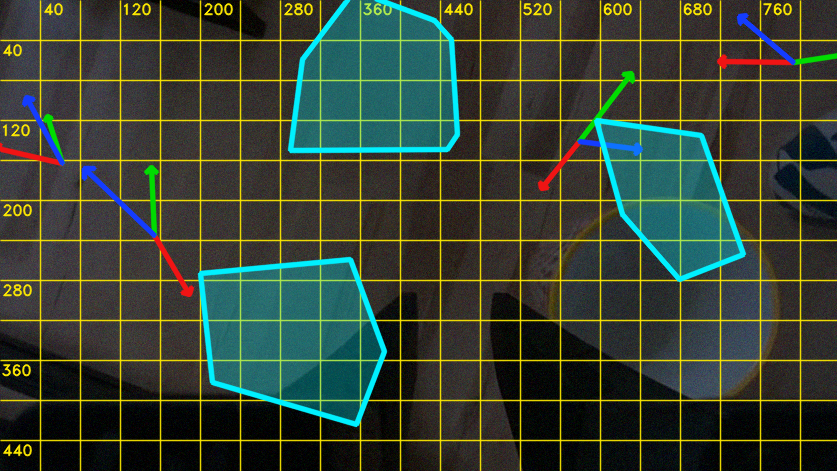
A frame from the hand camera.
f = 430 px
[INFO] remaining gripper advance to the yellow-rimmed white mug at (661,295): 14 cm
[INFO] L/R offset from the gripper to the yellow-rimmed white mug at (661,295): right: 14 cm
